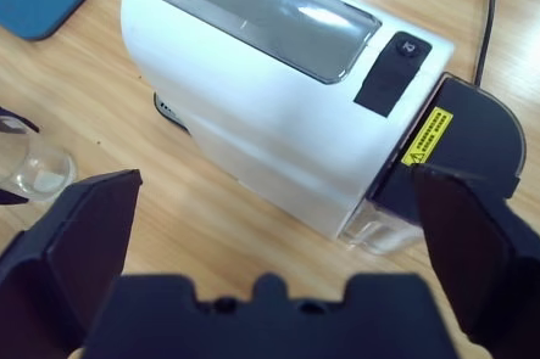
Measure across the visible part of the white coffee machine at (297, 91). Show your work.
Physical size: about 25.2 cm
Endpoints: (141, 71), (518, 121)
Size in pixels = sqrt((518 - 141)^2 + (121 - 71)^2) = 380 px
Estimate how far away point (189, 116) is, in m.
0.293
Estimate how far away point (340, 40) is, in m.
0.191
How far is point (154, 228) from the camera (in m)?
0.396
